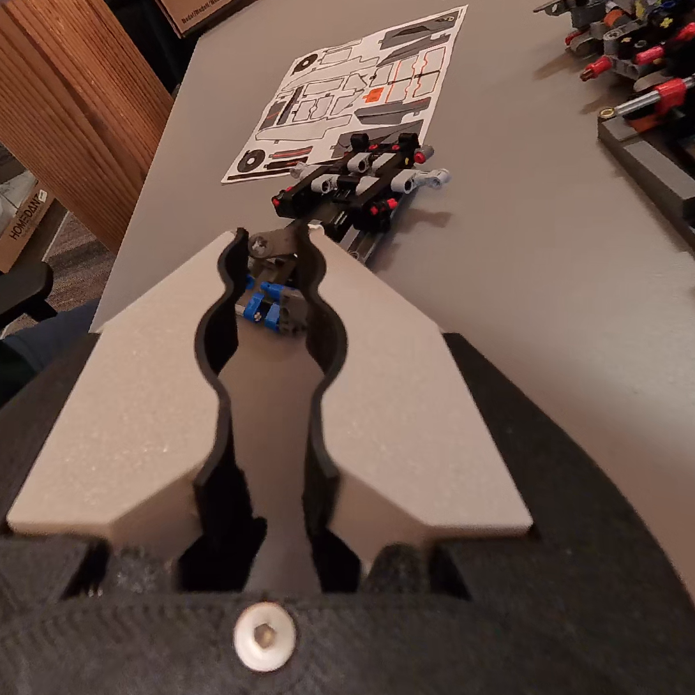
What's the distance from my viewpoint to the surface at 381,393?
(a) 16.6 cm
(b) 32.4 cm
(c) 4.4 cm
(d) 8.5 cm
d
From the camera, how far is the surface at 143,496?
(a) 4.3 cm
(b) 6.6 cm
b
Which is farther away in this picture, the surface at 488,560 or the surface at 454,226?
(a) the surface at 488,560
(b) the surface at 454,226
b
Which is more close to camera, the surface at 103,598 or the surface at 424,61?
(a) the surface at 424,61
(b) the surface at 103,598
b
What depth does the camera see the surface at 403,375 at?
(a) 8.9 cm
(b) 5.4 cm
a
